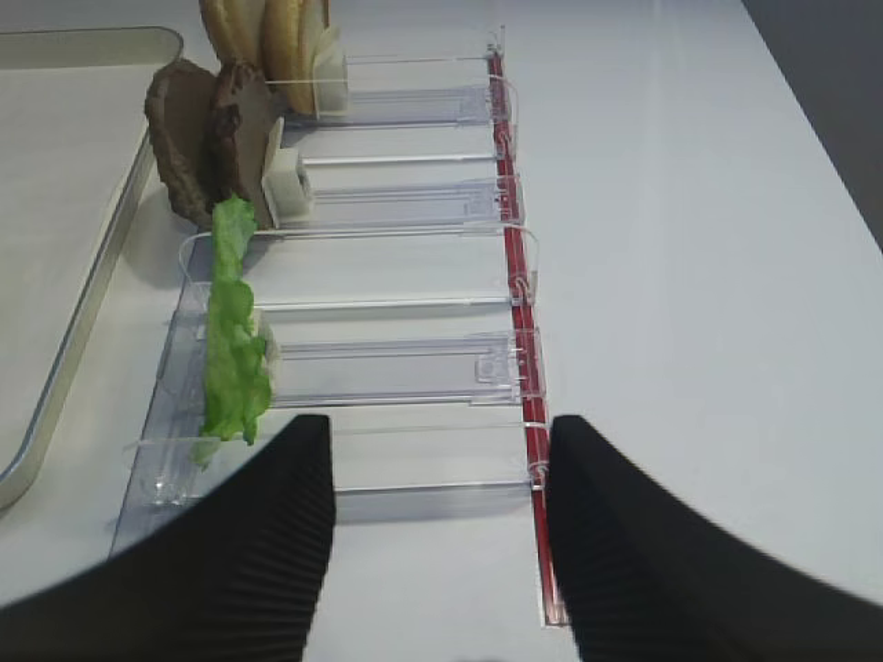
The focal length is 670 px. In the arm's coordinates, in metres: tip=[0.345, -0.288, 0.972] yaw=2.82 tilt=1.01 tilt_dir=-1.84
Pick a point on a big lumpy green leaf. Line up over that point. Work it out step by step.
Big lumpy green leaf: at (233, 339)
Going straight down, the gripper lands at: (473, 641)
Offset right in the picture ≈ -0.081 m
Offset up in the picture ≈ 0.081 m
Picture right, in the arm's axes = (cos(yaw), sin(yaw)) = (cos(2.82), sin(2.82)) = (-0.949, 0.316)
Picture up, in the arm's axes = (-sin(yaw), cos(yaw)) = (-0.316, -0.949)
Move = offset right × picture right + offset up × picture up = -0.081 × (-0.949, 0.316) + 0.081 × (-0.316, -0.949) = (0.051, -0.102) m
Goal = tip + move = (0.345, -0.288) + (0.051, -0.102) = (0.396, -0.390) m
Distance to move = √(0.051² + (-0.102)²) = 0.114 m
Lined up before moving (within 0.02 m)? 0.114 ≥ 0.02, so no
